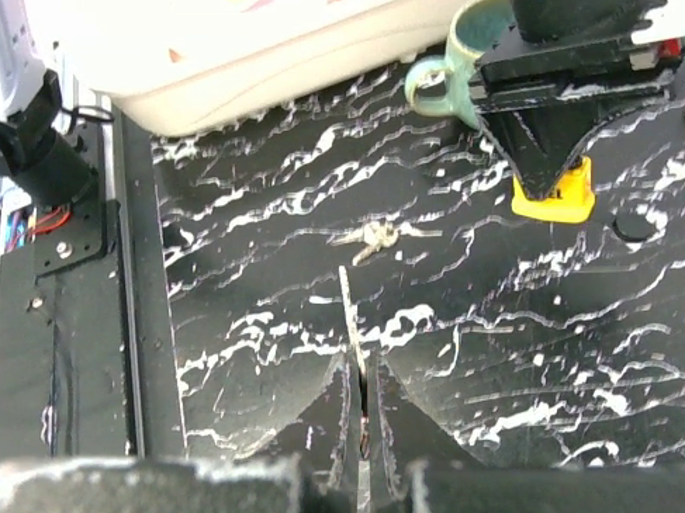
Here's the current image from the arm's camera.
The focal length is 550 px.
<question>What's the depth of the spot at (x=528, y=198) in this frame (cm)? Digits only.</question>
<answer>34.3</answer>
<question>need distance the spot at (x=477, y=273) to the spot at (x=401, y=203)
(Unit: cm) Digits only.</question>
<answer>9.6</answer>
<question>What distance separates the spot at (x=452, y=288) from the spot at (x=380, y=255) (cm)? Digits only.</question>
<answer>6.8</answer>
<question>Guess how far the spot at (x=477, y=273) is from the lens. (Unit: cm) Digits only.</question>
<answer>41.7</answer>
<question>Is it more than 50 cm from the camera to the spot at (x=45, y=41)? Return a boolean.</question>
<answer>True</answer>
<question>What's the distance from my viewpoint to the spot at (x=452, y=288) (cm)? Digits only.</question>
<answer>41.5</answer>
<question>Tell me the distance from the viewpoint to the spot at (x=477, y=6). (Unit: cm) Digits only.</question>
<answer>47.1</answer>
